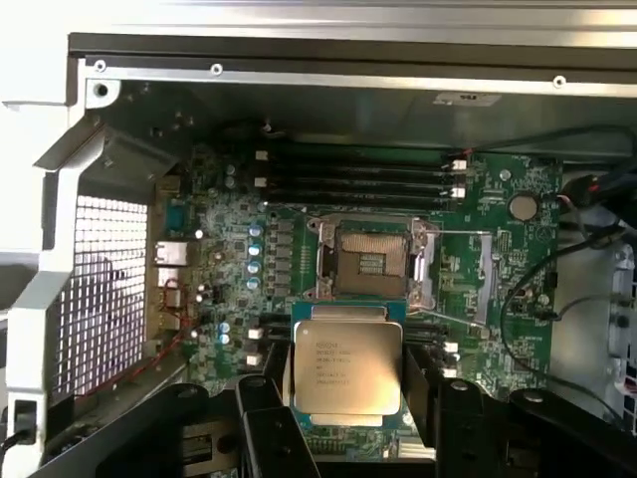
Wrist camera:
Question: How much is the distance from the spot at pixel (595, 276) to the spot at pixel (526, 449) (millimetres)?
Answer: 287

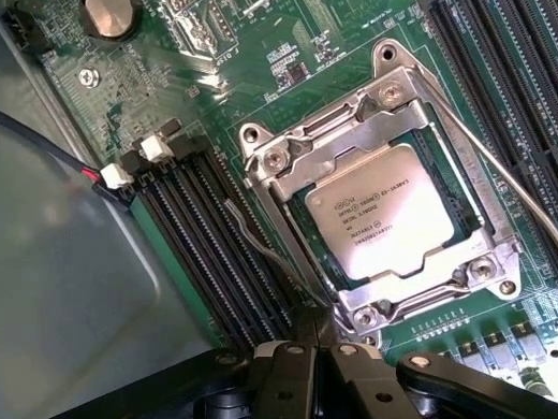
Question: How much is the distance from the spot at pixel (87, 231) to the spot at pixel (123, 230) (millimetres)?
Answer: 19

